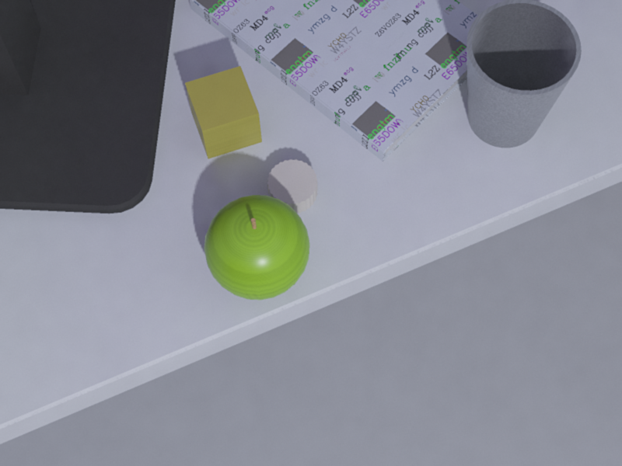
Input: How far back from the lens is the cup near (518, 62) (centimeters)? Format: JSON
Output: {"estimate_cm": 73}
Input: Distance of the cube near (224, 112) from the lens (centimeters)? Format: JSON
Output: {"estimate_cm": 71}
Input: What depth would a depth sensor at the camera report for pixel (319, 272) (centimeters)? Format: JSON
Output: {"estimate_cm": 71}
